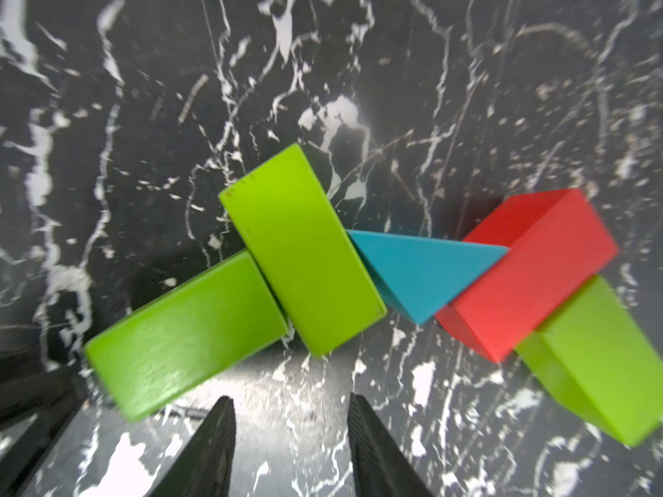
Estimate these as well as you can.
> Compared with the green bar located at 187,331, is the red bar located at 528,276 closer to the camera? Write 1 for yes and 0 for no.
0
> Can you estimate how far the green bar located at 187,331 is from the teal triangle located at 420,276, in cm?
8.1
> Determine whether the teal triangle located at 420,276 or the point at 623,243 is closer to the camera.
teal triangle located at 420,276
> Which is the more distant of the point at 256,239 and the point at 516,402?
point at 516,402
> How far away does the point at 313,463 sit from the point where this was shot, in cm?
13.1
> Next, the distance between the point at 623,243 and the red bar located at 528,276. Give it in cm.
8.1
